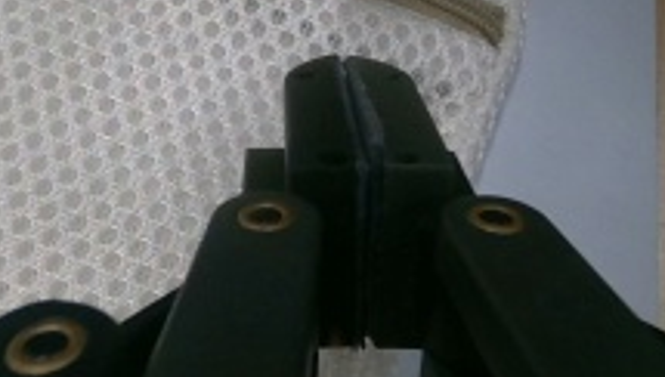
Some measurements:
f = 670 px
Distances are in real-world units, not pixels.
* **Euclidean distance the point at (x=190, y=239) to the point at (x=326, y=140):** 1.4 in
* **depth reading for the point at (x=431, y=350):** 2.8 in
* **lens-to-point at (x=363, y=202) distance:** 2.7 in
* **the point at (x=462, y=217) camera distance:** 2.4 in
